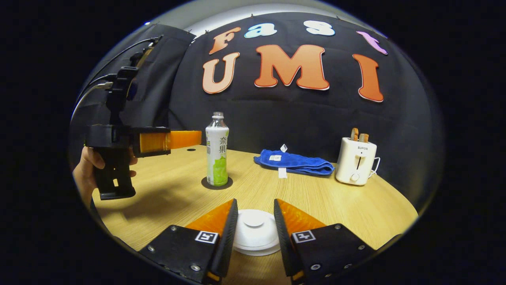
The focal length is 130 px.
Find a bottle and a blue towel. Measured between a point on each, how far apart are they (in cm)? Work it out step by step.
Bottle: pixel (216, 130), depth: about 28.0 cm
Blue towel: pixel (299, 164), depth: about 43.3 cm
Gap in the image plane: about 27.7 cm
Depth gap = 43.3 - 28.0 = 15.3 cm
Total distance = sqrt(gap in the image plane^2 + depth gap^2) = sqrt(27.7^2 + 15.3^2) = 31.6 cm
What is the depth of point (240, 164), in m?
0.490
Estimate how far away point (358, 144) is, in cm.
27.0
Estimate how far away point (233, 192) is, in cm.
28.6
